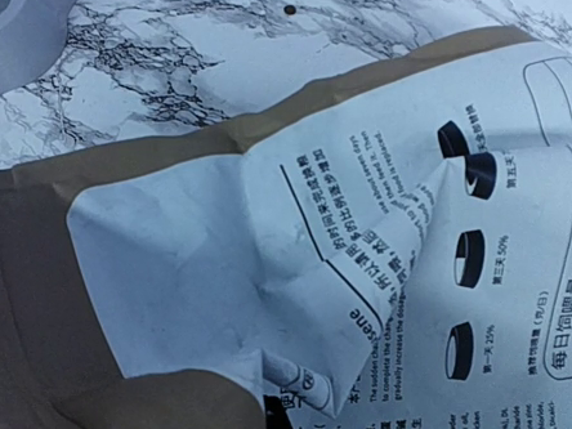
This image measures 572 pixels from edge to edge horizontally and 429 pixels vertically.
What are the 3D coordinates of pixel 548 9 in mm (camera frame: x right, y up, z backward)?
(249, 186, -336)

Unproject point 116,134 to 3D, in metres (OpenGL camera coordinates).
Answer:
(-0.109, 0.051, -0.269)

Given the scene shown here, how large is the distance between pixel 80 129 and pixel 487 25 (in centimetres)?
32.5

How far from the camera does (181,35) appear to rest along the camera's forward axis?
0.961 feet

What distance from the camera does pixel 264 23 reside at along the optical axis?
11.85 inches

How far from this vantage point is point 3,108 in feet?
0.88

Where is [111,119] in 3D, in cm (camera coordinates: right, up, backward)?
(-11.4, 6.2, -27.2)

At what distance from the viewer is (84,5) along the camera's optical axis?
29.7cm

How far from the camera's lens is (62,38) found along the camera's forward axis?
0.28m

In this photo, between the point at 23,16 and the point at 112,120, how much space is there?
98 mm

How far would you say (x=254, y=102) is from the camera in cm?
28.2

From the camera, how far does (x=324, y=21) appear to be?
30.5 centimetres

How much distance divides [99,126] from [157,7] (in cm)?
10.7

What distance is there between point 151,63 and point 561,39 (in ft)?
1.15

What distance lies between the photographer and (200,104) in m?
0.28

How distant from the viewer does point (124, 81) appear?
0.28m
